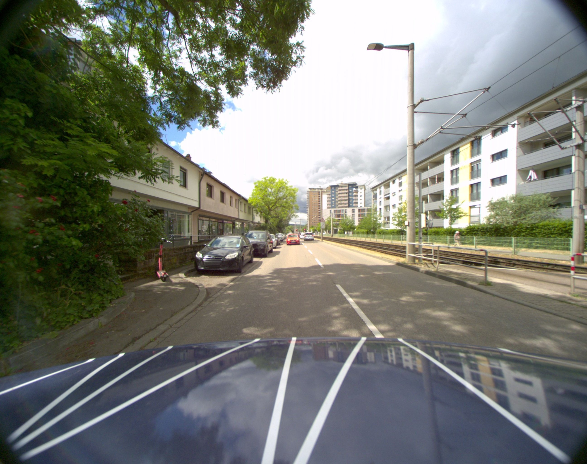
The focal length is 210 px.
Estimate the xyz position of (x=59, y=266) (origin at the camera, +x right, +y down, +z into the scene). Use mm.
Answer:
(-3238, 444, 2834)

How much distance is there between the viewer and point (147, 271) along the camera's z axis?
6.72m

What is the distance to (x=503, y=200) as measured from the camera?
18.6m

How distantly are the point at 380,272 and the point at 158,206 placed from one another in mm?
13400

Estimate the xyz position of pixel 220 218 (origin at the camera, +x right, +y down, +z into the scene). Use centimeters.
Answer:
(-868, -185, 2414)

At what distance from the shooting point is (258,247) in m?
13.0

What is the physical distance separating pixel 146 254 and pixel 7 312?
5.98 ft

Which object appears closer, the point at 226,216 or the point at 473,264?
the point at 473,264

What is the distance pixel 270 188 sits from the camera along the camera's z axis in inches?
1421

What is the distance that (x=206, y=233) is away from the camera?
1935cm

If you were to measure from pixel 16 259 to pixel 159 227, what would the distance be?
6.53ft

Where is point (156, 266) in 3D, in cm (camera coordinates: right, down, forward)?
(-430, 99, 642)

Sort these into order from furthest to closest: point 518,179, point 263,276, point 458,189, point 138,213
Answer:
1. point 458,189
2. point 518,179
3. point 263,276
4. point 138,213

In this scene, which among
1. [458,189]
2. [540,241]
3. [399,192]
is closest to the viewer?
[540,241]

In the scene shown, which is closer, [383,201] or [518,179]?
[518,179]

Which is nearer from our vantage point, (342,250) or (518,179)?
(342,250)

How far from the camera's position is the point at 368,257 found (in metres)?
12.5

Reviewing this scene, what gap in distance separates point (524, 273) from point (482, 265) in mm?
2175

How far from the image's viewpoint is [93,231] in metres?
3.05

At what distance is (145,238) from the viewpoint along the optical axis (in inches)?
151

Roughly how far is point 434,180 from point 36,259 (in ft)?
138

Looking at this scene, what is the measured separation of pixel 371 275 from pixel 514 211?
718 inches

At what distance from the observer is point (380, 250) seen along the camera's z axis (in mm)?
19890
